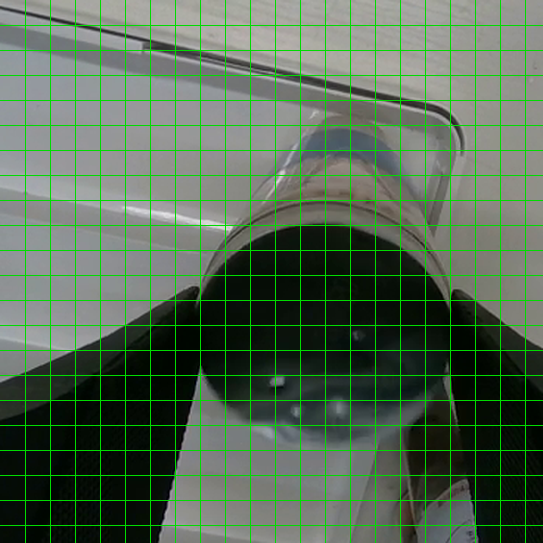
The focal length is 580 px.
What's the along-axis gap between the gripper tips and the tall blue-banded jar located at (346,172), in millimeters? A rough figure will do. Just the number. 35
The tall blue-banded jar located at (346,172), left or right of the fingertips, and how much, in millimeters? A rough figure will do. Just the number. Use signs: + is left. -5
